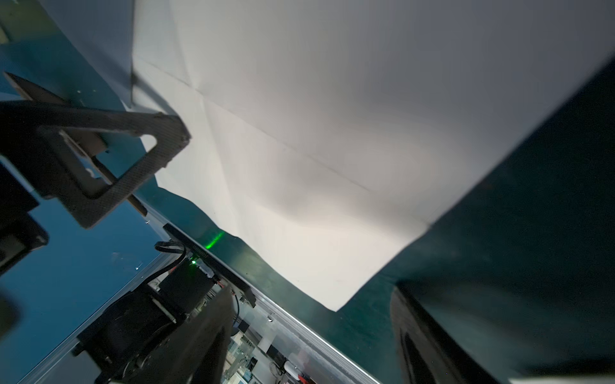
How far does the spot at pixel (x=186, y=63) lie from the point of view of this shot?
That's 7.8 cm.
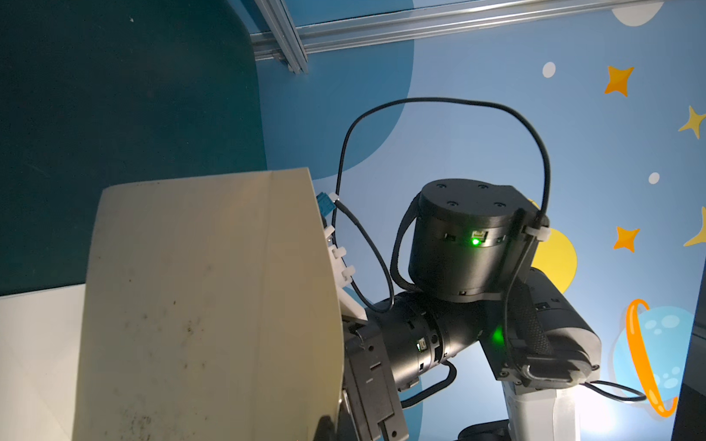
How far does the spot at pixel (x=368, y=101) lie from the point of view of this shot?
That's 63.3 cm.
